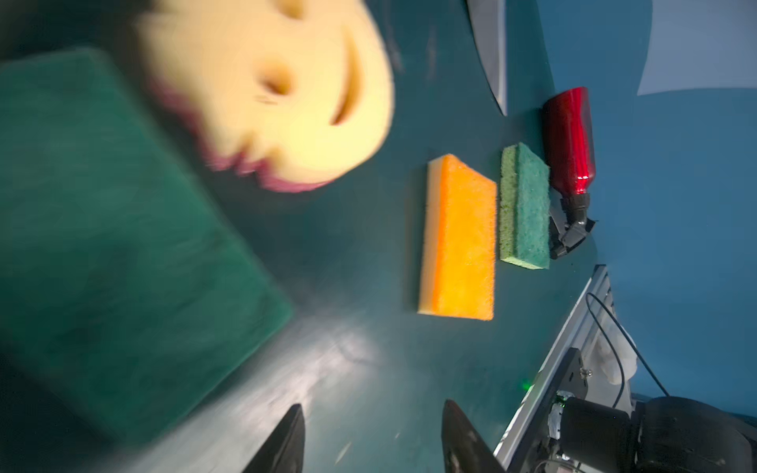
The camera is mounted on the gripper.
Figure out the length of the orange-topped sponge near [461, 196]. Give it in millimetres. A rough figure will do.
112 millimeters
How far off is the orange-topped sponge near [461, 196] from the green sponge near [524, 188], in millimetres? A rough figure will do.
114 millimeters
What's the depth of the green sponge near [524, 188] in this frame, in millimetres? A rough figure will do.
276 millimeters
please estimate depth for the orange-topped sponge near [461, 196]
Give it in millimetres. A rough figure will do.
209 millimeters
